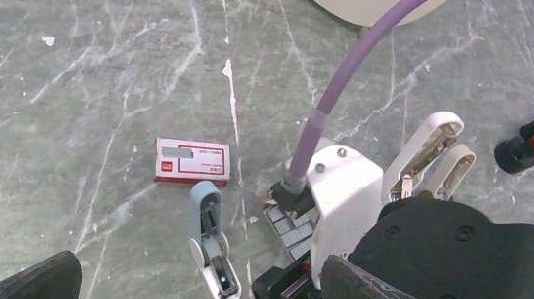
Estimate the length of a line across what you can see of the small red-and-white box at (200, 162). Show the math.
True size ≈ 6.8 cm
Edge pixels: (156, 159), (230, 165)
Size in the image = √((230 - 156)² + (165 - 159)²) = 74 px
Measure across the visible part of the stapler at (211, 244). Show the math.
True size ≈ 3.3 cm
Edge pixels: (191, 249), (228, 241)
Size in the image = √((228 - 191)² + (249 - 241)²) = 38 px
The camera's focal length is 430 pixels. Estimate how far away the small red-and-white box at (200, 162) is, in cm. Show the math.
Distance = focal length · true size / size in the image = 430 · 6.8 / 74 = 39.5 cm
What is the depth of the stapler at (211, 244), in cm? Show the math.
Distance = focal length · true size / size in the image = 430 · 3.3 / 38 = 37.3 cm
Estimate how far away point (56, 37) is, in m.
0.409
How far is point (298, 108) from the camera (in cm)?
45.7
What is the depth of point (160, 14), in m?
0.447
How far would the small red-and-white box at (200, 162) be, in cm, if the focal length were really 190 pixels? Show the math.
Distance = focal length · true size / size in the image = 190 · 6.8 / 74 = 17.5 cm
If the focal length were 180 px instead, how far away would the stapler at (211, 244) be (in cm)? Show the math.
Distance = focal length · true size / size in the image = 180 · 3.3 / 38 = 15.6 cm
